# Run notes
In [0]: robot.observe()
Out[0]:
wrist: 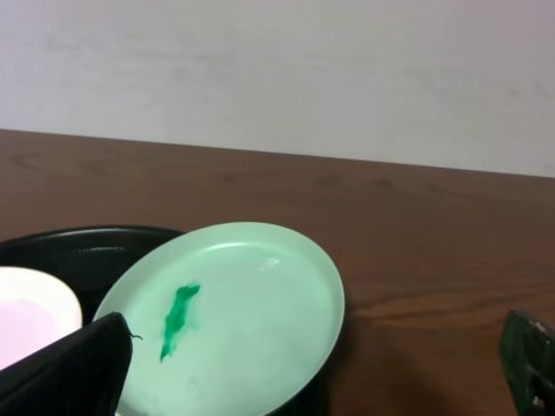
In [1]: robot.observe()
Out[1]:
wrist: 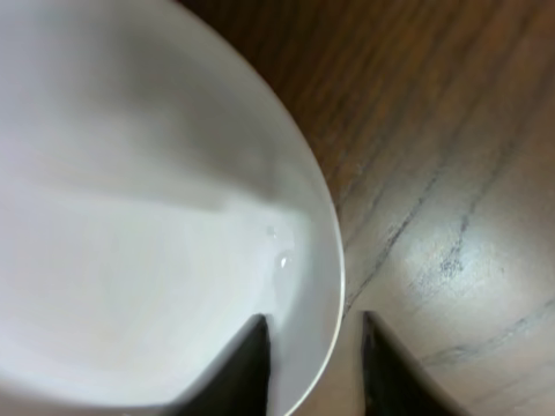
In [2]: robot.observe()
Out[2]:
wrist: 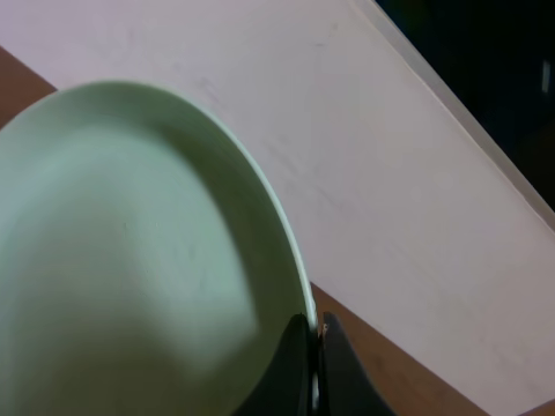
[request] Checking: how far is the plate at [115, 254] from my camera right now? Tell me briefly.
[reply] 0.147 m, roughly.
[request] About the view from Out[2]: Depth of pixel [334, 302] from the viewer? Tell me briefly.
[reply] Estimated at 0.669 m.
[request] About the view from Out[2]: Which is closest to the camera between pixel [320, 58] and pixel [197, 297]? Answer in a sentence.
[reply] Pixel [197, 297] is closer.
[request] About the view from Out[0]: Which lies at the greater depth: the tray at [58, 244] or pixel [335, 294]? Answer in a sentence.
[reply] The tray at [58, 244] sits farther back.
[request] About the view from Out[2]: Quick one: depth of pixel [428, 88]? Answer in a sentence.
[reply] Its depth is about 0.492 m.
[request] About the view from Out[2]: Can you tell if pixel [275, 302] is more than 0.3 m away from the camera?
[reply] No
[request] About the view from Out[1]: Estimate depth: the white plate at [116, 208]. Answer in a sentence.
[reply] It's 0.128 m away.
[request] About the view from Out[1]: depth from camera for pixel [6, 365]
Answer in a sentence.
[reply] I'd say 0.165 m.
